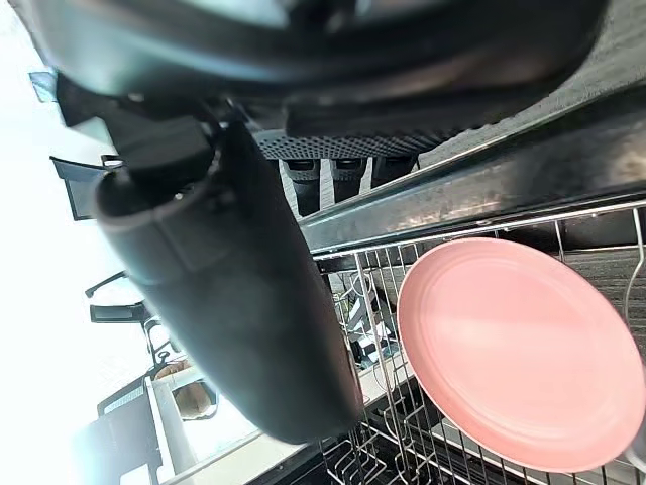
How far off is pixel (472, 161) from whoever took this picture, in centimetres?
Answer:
14.0 cm.
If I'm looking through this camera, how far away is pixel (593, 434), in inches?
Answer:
8.7 in.
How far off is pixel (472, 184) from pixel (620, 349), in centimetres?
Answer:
15.9 cm.
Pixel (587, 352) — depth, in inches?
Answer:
8.5 in.
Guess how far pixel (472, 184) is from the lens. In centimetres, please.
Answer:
14.1 cm.
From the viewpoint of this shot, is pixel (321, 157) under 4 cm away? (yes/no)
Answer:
No.
